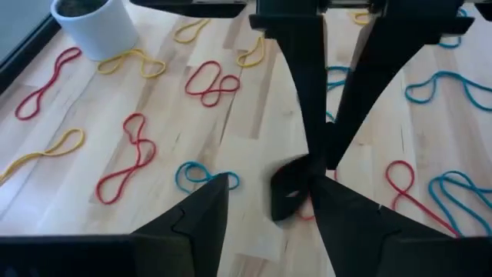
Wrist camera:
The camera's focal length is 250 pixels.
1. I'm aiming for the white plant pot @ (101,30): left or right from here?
left
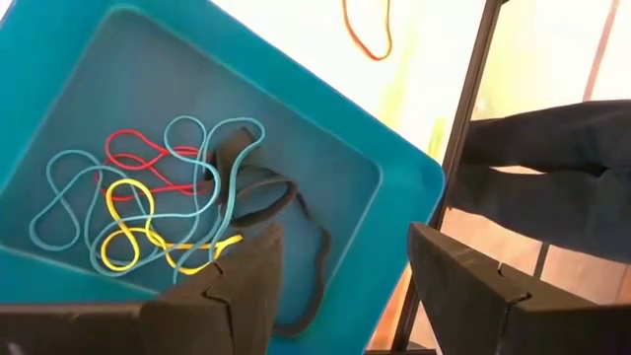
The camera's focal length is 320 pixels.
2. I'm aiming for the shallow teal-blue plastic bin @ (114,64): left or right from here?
left
